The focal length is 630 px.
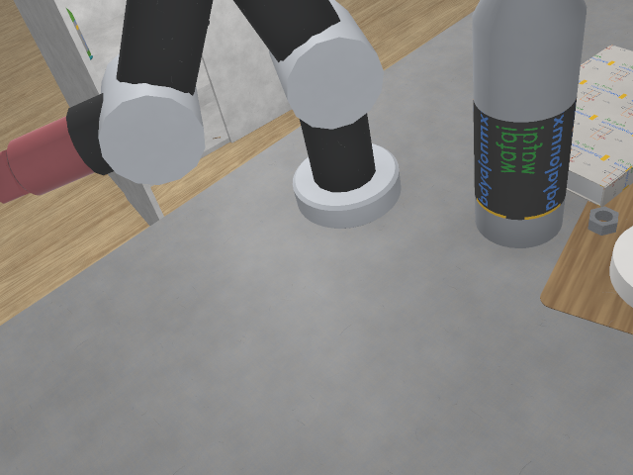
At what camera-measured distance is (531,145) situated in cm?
56.3

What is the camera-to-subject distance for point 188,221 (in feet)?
2.566

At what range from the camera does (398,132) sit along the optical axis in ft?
2.735

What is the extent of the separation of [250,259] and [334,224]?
10.3cm

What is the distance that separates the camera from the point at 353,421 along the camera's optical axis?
54.7 centimetres

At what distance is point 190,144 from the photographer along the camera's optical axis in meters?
0.583

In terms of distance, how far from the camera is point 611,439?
19.59 inches

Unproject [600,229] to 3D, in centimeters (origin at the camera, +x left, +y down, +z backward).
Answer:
(-28.2, -0.8, -63.9)

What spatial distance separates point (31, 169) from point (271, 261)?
26.5 centimetres

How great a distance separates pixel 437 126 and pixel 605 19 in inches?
13.12

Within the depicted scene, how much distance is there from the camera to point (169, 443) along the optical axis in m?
0.563

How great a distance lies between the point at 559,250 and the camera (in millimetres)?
641

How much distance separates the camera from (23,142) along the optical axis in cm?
60.4

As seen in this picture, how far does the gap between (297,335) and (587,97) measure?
45.3 cm

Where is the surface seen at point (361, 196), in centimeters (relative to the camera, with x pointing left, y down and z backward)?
(-5.0, -4.5, -70.2)

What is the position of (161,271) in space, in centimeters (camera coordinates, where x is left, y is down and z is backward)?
(17.9, 3.9, -72.5)

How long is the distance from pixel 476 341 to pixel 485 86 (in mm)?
227

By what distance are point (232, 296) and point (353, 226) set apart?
0.156 m
